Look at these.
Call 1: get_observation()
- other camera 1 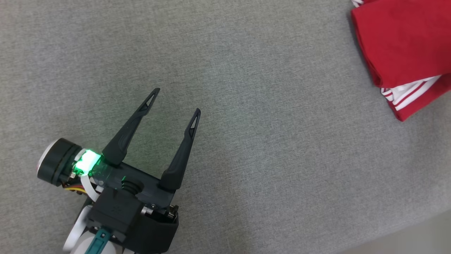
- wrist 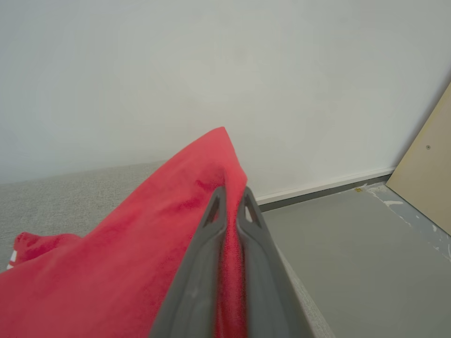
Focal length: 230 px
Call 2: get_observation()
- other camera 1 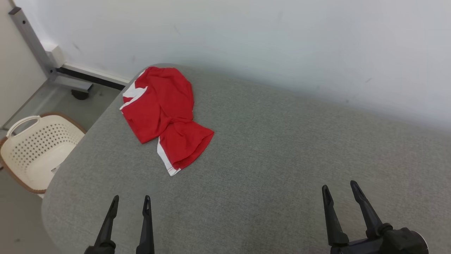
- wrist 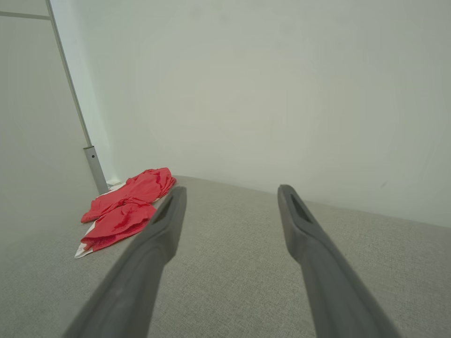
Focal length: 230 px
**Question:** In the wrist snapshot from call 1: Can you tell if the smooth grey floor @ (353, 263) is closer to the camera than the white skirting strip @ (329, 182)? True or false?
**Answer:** True.

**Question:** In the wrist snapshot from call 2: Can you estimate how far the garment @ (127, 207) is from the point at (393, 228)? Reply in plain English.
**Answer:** Somewhere around 18.0 inches.

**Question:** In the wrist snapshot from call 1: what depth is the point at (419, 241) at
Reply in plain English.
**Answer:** I'd say 26.7 inches.

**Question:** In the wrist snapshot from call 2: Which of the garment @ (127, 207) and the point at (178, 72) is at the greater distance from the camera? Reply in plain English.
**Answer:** I'd go with the point at (178, 72).

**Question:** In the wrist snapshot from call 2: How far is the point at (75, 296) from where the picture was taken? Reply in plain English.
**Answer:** It's about 11.0 inches away.

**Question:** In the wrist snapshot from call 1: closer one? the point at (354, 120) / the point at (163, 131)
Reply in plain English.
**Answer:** The point at (163, 131), it seems.

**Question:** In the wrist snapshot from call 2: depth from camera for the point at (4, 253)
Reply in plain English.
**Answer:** About 16.0 inches from the camera.

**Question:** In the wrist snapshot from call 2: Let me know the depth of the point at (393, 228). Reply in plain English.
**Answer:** Roughly 12.6 inches from the viewpoint.

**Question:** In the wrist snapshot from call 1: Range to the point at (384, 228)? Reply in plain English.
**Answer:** Roughly 28.4 inches.

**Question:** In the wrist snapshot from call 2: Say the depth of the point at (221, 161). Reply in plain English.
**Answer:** 29.0 inches or so.

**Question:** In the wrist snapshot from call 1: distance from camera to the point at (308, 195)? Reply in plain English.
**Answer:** Depth: 30.8 inches.

